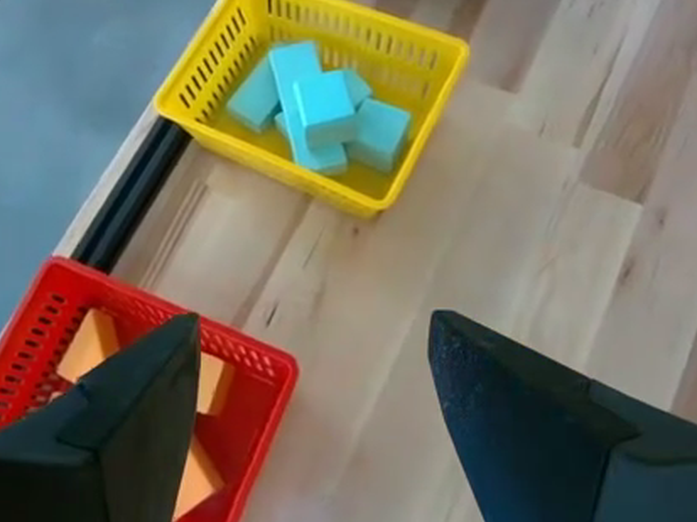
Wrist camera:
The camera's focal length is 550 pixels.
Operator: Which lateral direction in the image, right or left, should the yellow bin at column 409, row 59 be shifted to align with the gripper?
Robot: left
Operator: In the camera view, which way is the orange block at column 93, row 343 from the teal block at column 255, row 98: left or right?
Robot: left
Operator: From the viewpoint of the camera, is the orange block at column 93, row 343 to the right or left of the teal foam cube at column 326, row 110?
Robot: left
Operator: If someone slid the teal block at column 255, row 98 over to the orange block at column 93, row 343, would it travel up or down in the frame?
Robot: down
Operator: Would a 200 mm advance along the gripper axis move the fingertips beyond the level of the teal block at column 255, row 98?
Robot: no
